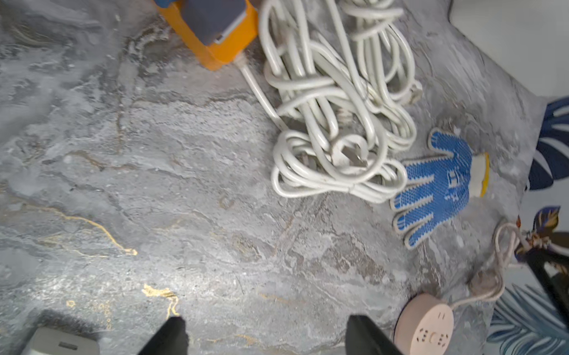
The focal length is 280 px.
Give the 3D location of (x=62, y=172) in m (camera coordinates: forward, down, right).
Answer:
(0.187, -0.003, -0.156)

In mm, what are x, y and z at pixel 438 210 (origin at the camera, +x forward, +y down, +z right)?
(433, 46, 229)

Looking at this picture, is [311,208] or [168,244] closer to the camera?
[168,244]

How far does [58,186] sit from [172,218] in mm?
81

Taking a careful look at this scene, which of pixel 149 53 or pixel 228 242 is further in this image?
pixel 228 242

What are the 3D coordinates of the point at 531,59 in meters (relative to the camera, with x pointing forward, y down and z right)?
(0.419, -0.158, 0.350)

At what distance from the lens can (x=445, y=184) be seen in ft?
1.406

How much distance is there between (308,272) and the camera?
319mm

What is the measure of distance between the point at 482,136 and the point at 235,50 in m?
0.438

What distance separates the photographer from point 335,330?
357 millimetres

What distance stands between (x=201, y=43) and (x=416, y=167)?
0.312 m

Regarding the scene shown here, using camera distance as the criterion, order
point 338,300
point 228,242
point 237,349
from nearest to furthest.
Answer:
point 228,242
point 237,349
point 338,300

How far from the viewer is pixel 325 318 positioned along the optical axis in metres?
0.344

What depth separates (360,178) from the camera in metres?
0.239

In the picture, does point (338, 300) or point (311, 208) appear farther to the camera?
point (338, 300)

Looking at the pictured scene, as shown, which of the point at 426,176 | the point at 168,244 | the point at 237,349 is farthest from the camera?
the point at 426,176

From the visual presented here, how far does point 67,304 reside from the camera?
0.200 meters

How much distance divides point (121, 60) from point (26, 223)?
0.406 feet

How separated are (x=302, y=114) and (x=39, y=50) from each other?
0.192 metres

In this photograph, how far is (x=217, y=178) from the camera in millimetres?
248

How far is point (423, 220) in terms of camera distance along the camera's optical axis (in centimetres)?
41.6

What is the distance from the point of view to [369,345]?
0.262 feet

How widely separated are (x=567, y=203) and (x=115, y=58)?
82.0 cm
